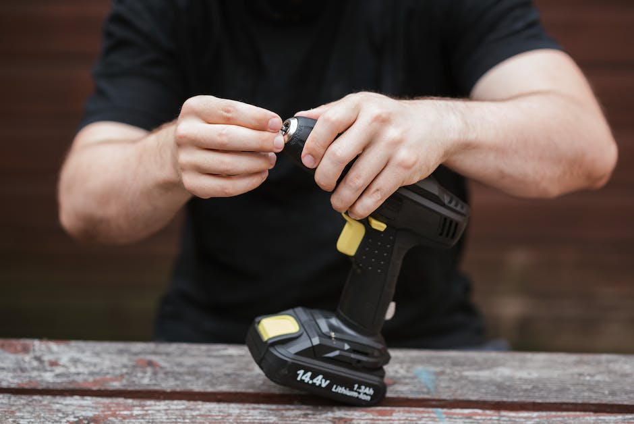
Question: Can I get the width of the black plastic housing at 361,295?
[A] 42 centimetres
[B] 20 centimetres
Answer: B

